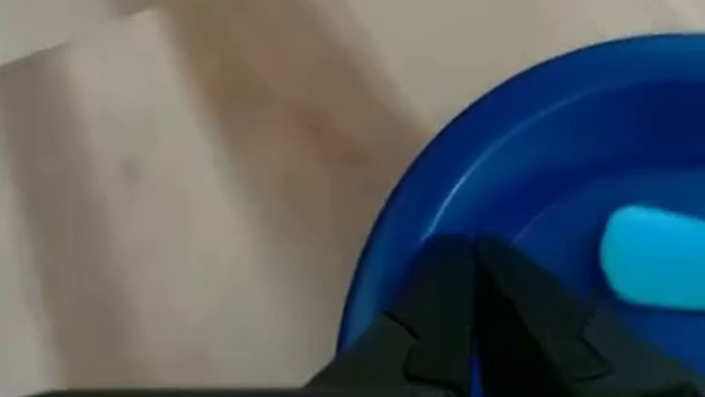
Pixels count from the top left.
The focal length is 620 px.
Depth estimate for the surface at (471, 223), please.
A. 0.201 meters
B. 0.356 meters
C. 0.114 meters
C. 0.114 meters
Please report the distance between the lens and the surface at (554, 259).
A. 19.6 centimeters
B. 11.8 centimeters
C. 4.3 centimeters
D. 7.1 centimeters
B. 11.8 centimeters
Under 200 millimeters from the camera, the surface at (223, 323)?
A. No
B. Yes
B. Yes
